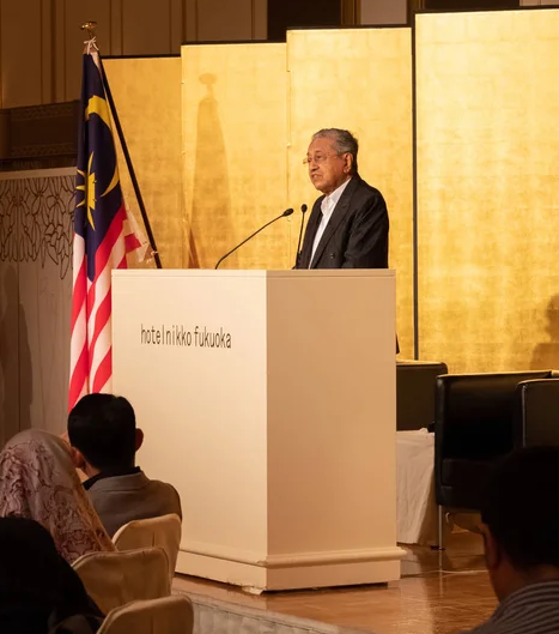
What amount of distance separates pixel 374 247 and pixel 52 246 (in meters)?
7.24

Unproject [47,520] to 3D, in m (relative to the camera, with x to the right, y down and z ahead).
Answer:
(-0.45, 0.39, 5.74)

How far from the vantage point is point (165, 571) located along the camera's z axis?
577 cm

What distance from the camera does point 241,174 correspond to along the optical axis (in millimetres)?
17192

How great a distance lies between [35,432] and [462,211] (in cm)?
900

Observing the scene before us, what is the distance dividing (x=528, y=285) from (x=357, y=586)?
524 cm

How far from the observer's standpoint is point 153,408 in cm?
1021

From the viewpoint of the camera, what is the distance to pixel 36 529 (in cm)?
460

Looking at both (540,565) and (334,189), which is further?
(334,189)

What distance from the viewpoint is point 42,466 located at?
18.6 feet

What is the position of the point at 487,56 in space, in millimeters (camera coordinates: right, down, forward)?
(1010, -1260, 14430)

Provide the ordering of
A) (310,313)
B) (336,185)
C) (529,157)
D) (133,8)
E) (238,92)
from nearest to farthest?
(310,313) → (336,185) → (529,157) → (238,92) → (133,8)

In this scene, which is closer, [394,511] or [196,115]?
[394,511]

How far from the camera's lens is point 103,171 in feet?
47.8

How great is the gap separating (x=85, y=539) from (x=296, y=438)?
3.56 meters

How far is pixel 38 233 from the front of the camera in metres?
18.5

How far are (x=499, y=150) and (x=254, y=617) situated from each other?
6.46 meters

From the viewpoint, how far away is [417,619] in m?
8.54

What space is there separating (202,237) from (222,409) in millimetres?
7869

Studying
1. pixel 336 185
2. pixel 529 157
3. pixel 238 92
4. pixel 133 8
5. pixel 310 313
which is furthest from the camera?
pixel 133 8

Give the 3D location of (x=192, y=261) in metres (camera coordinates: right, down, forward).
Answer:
(-0.51, -0.32, 17.45)

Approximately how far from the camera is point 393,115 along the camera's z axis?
1536cm

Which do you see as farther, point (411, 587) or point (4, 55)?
point (4, 55)
